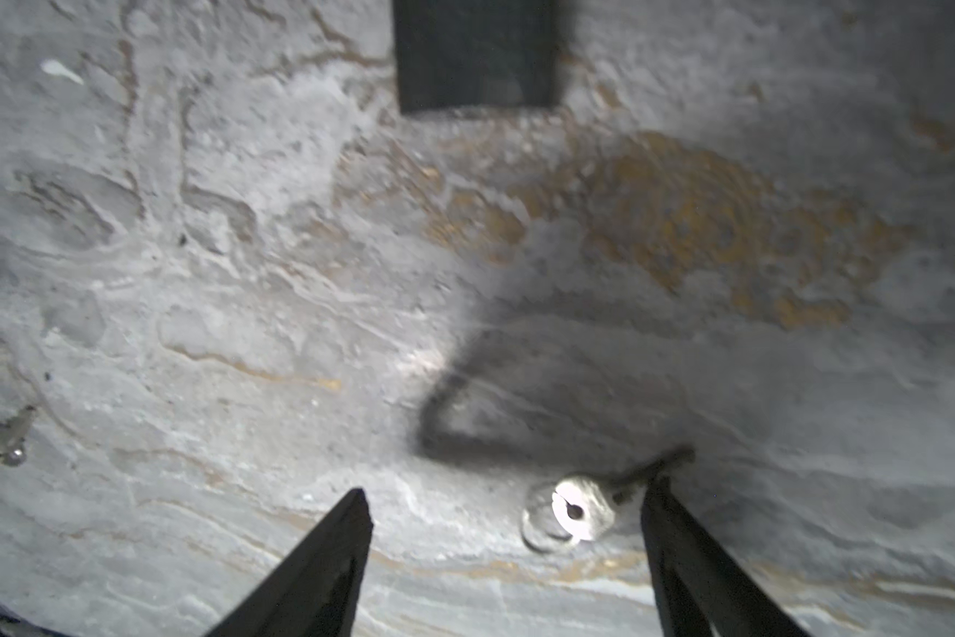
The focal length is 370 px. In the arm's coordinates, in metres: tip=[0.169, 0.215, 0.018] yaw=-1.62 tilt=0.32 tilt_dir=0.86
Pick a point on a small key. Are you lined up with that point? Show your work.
Small key: at (588, 498)
Spot straight below the gripper: (512, 478)
Error right in the picture ≈ 0.022 m
Error up in the picture ≈ -0.001 m
Picture right, in the arm's axes = (cos(yaw), sin(yaw)) = (cos(-1.62), sin(-1.62)) = (-0.049, -0.999)
Picture up, in the arm's axes = (-sin(yaw), cos(yaw)) = (0.999, -0.049)
Move = error right × picture right + error up × picture up = 0.022 × (-0.049, -0.999) + (-0.001) × (0.999, -0.049) = (-0.002, -0.022) m
Target = tip + move = (0.169, 0.215) + (-0.002, -0.022) = (0.167, 0.193) m
Distance to move = √((-0.002)² + (-0.022)²) = 0.022 m
Lined up (within 0.02 m)? 0.022 ≥ 0.02, so no
